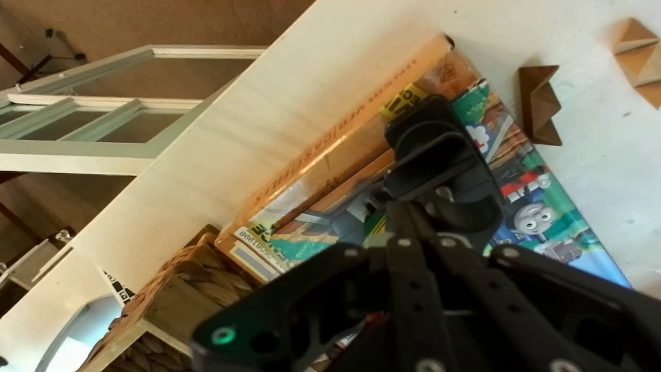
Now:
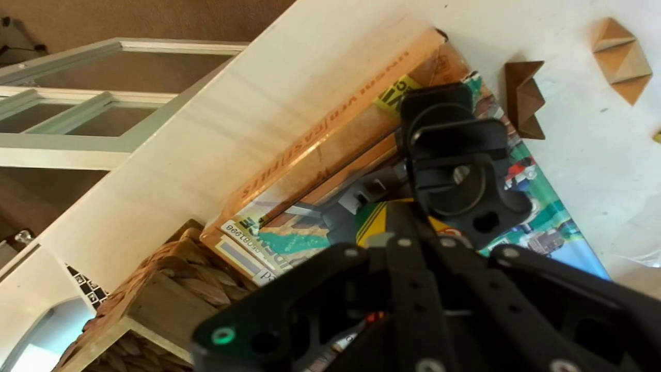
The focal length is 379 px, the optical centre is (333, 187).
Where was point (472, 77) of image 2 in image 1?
[479, 85]
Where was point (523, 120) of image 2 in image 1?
[538, 126]
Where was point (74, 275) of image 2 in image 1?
[106, 274]
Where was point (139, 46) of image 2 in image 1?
[170, 53]
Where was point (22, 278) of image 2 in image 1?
[61, 276]
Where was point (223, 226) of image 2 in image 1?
[236, 232]
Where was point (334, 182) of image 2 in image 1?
[343, 190]
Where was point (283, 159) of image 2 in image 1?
[293, 167]
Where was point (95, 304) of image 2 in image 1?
[126, 301]
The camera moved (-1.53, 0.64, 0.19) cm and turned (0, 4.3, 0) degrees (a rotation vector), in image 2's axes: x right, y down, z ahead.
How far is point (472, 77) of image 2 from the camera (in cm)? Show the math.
In image 1: (479, 85)
Lens distortion: small
With the camera's turn undone = (479, 85) rotated by (0, -4.3, 0) degrees = (447, 88)
Parallax in x = 447 - 472 = -25 px
Pixels from centre = 447 - 333 = 114 px
Depth = (focal length * move right - pixels from centre * move ahead) / parallax = (379 * (-1.53) - 114 * 0.19) / (-25) = (-579.87 - 21.66) / (-25) = -601.53 / (-25) = 24.1 cm
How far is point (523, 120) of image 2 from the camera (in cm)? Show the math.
In image 1: (538, 126)
Lens distortion: small
With the camera's turn undone = (538, 126) rotated by (0, -4.3, 0) degrees = (503, 128)
Parallax in x = 503 - 523 = -20 px
Pixels from centre = 503 - 333 = 170 px
Depth = (focal length * move right - pixels from centre * move ahead) / parallax = (379 * (-1.53) - 170 * 0.19) / (-20) = (-579.87 - 32.3) / (-20) = -612.17 / (-20) = 30.6 cm
